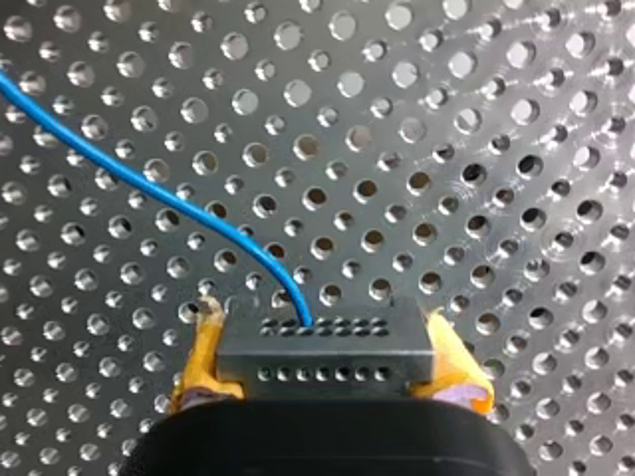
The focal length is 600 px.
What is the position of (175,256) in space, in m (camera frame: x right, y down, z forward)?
(-0.058, 0.008, 0.243)

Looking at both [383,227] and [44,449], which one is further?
[44,449]

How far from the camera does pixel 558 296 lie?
0.234 meters

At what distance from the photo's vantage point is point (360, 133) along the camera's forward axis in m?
0.226

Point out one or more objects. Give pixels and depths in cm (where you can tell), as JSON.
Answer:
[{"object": "grey connector block", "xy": [324, 369], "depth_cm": 11.9}, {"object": "blue cable", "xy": [137, 179]}]

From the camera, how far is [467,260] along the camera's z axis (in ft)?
0.763

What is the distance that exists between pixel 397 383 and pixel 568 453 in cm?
16.9

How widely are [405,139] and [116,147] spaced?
0.367 feet

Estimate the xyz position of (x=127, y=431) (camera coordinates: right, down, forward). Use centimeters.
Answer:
(-8.5, 8.6, 26.5)

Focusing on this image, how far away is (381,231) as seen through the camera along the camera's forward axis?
233 mm

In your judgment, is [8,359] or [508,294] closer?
[508,294]

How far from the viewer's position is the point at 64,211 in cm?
24.2

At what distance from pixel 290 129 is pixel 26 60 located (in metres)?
0.103

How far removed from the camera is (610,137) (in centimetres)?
21.8

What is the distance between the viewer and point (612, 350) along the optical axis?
237 mm

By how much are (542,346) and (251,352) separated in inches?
6.31

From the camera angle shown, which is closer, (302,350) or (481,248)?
(302,350)

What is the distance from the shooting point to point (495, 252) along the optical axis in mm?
231
